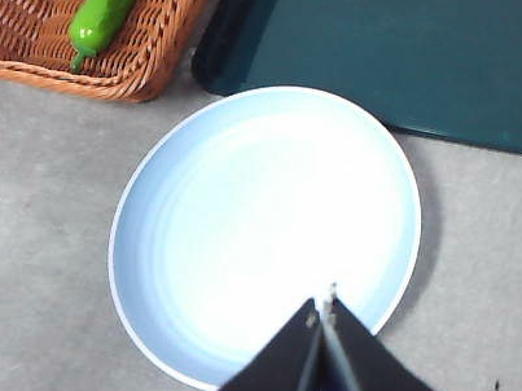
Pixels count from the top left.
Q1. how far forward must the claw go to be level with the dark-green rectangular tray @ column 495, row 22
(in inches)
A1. ~12.3 inches.

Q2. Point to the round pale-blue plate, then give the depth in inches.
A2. column 158, row 254, 15.5 inches

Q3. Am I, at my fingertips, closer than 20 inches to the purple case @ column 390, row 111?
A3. Not in this picture.

